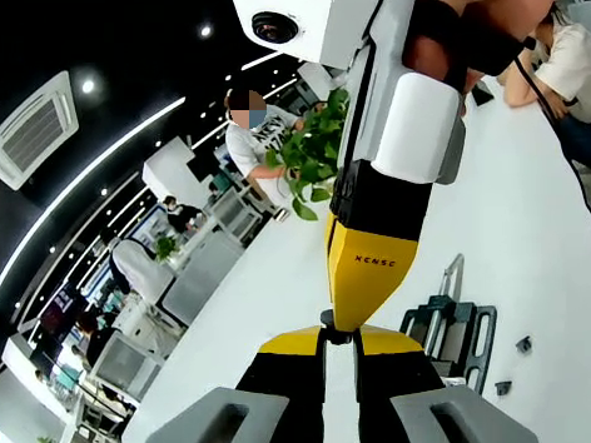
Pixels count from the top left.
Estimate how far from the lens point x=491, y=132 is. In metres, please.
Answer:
Looks like 0.516 m.
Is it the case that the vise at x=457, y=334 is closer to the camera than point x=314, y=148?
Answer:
yes
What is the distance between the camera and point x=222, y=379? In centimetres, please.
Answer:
I'd say 54.2 cm.
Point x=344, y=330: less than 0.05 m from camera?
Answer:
no
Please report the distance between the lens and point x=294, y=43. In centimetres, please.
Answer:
About 11.4 cm from the camera.
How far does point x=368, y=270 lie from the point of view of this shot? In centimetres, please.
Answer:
8.9 cm, roughly.
